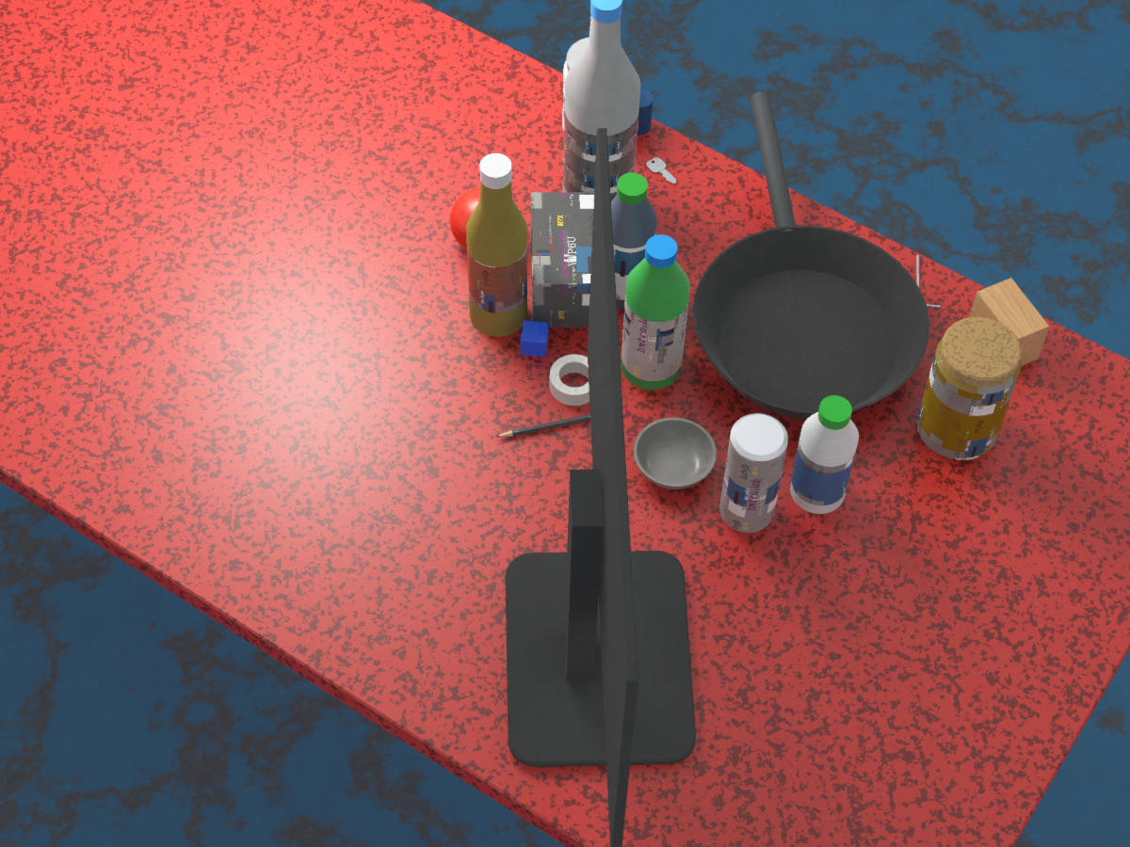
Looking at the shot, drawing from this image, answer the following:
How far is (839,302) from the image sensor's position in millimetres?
2132

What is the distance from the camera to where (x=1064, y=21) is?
3.51 meters

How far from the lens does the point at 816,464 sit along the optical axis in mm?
1923

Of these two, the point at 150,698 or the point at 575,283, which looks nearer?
the point at 575,283

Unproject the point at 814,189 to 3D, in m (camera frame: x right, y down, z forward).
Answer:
(0.400, -0.376, 3.284)

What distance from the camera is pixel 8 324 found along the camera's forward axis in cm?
210.4

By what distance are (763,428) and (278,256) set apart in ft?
1.93

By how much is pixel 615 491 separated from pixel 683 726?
430 mm

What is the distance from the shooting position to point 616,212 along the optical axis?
202.5 cm

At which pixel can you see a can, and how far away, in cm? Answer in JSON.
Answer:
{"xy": [752, 472], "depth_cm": 188.5}

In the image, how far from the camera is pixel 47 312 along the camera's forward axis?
2113 millimetres

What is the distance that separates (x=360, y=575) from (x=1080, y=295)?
161.6cm

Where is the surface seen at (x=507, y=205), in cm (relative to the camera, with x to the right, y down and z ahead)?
(-5.6, -20.9, 196.2)

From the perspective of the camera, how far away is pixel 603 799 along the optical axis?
5.964ft

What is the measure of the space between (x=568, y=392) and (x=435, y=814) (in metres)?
0.84

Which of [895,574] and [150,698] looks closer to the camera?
[895,574]

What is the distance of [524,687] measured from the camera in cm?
186.8

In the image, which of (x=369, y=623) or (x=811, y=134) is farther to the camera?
(x=811, y=134)
